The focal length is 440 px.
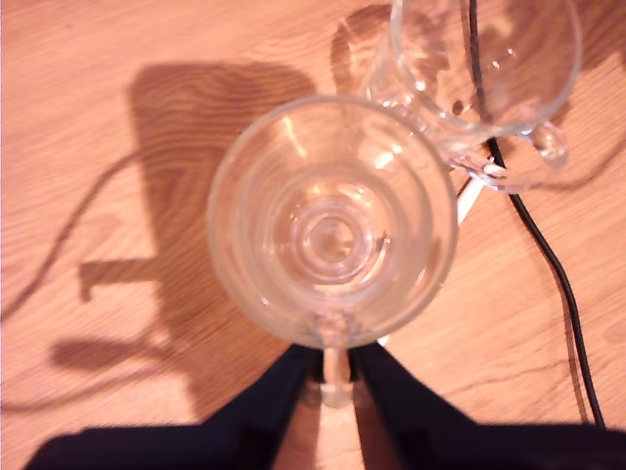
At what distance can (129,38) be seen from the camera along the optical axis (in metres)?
0.23

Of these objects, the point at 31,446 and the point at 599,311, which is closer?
the point at 31,446

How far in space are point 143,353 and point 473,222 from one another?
0.19m

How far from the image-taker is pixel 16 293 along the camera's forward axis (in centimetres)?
21.7

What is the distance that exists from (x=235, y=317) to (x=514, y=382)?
0.523 feet

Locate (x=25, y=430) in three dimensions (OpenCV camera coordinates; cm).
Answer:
(-14.5, 9.0, 21.5)

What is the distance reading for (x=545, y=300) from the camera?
0.26 m

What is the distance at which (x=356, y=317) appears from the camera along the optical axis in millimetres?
120

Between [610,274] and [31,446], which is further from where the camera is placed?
[610,274]

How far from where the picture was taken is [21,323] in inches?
8.54

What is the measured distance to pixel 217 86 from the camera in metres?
0.24

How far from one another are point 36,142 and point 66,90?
0.03 metres

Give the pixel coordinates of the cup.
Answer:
(333, 230)

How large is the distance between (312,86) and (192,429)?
21.6cm

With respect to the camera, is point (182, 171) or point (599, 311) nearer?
point (182, 171)

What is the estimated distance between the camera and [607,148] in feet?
0.87

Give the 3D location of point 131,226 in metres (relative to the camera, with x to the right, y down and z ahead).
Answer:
(-0.098, -0.009, 0.226)

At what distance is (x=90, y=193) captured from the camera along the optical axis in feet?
0.74
